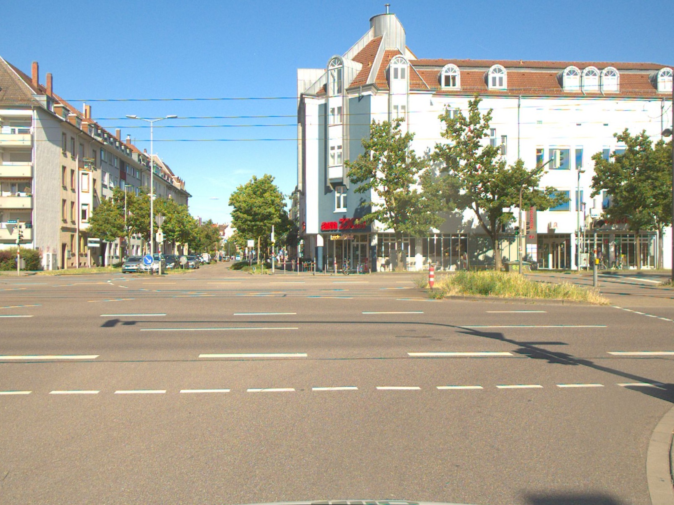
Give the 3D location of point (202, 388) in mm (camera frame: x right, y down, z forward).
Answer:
(-1479, 1424, 7473)

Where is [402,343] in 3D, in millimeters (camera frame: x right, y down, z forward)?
(1042, 1390, 10921)

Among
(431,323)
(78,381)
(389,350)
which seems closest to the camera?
(78,381)

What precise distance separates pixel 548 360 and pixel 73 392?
19.9ft

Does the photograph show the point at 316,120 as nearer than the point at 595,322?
No

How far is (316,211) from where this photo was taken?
56.1 m

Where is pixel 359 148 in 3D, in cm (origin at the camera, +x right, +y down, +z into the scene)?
(177, -780, 5356)

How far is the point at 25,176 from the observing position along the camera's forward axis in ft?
195

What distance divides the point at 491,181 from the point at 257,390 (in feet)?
139

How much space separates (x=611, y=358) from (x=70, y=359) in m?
7.58

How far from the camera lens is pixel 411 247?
55667 millimetres

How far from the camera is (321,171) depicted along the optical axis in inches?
2205

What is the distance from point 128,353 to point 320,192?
4660cm

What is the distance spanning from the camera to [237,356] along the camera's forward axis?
9643 millimetres

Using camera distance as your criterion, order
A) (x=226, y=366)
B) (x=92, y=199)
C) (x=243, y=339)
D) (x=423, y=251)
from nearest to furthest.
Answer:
(x=226, y=366) < (x=243, y=339) < (x=423, y=251) < (x=92, y=199)

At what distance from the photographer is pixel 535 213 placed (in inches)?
2208

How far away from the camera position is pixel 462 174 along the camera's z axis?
4836cm

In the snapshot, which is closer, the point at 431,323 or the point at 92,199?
the point at 431,323

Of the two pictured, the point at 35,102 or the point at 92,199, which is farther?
the point at 92,199

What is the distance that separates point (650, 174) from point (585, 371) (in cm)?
4003

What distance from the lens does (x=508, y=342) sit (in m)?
11.1

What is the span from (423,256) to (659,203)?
1806 centimetres

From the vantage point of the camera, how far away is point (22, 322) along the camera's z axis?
47.1ft
